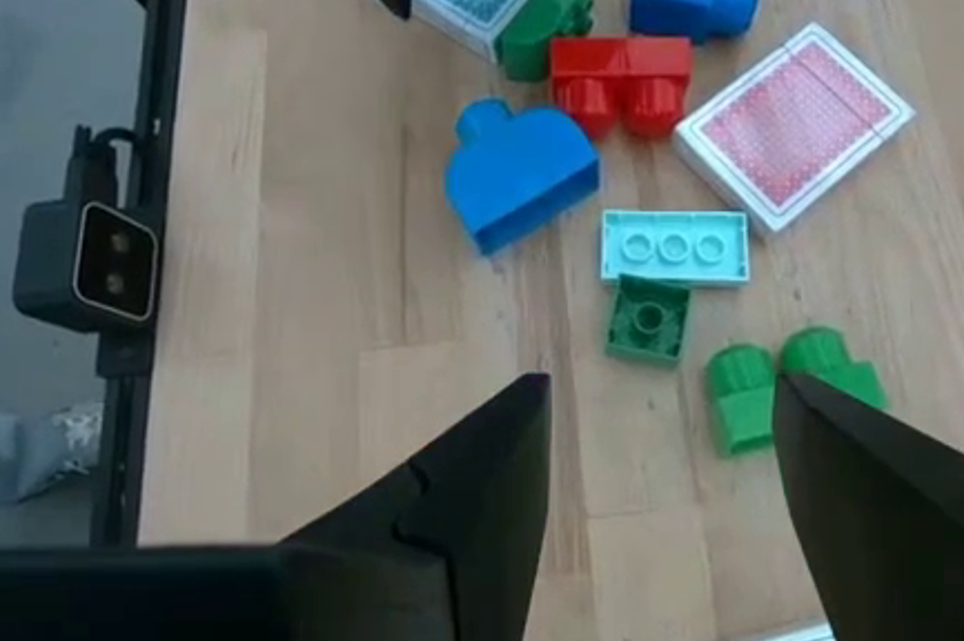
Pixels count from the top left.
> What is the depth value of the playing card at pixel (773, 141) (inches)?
Maybe 12.7 in.
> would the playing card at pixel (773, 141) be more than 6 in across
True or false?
False
